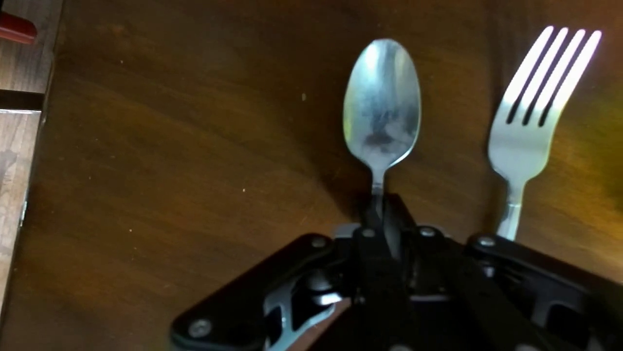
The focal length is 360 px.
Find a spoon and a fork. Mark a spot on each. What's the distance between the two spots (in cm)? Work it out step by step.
Spoon: at (381, 99), depth: about 15.7 cm
Fork: at (526, 116), depth: about 15.9 cm
Difference across the image: about 6.5 cm
Depth difference = 15.9 - 15.7 = 0.2 cm
Straight-line distance = sqrt(difference across the image^2 + depth difference^2) = sqrt(6.5^2 + 0.2^2) = 6.5 cm
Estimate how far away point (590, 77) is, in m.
0.157
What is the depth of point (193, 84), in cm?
16.7
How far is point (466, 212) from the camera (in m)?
0.173
